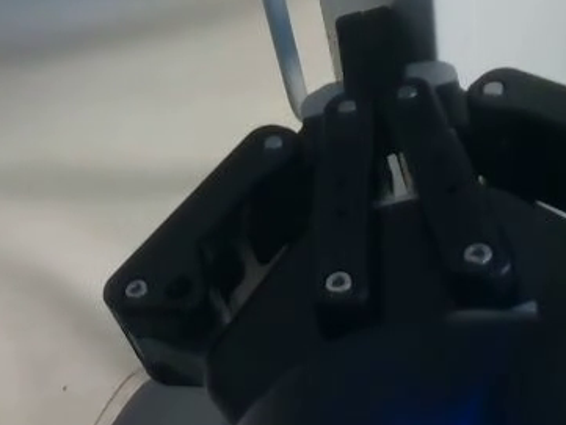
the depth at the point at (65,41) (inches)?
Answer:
The point at (65,41) is at a depth of 20.4 inches.
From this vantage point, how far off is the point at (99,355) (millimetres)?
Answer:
The z-distance from the camera to the point at (99,355) is 699 millimetres.
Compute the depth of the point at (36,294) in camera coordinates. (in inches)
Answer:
Seen from the camera, the point at (36,294) lies at a depth of 24.4 inches.
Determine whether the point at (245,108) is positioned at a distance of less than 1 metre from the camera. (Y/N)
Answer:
Y
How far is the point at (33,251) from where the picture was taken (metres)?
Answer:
The point at (33,251) is at a depth of 0.596 metres.
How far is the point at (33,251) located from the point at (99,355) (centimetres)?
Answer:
Between the point at (33,251) and the point at (99,355), the distance is 13.3 centimetres.
